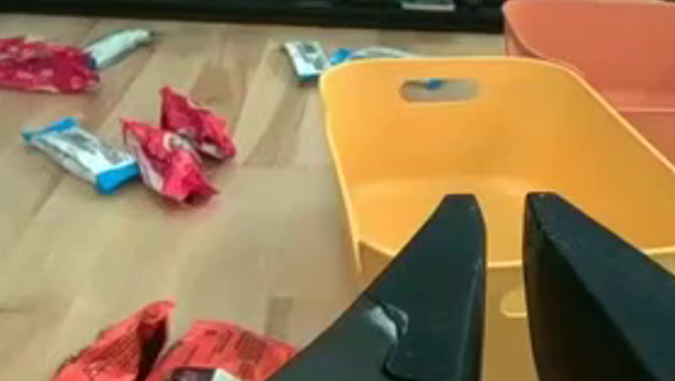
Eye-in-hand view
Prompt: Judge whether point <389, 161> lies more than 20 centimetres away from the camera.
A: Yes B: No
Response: A

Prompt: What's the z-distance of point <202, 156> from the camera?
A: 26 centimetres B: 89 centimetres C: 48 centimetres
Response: C

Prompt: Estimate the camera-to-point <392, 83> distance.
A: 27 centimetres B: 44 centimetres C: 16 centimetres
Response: B

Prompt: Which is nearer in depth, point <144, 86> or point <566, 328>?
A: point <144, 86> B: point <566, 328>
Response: B

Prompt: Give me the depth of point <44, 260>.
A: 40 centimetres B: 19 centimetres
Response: A

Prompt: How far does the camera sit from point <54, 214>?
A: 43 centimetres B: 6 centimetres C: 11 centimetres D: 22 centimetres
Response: A

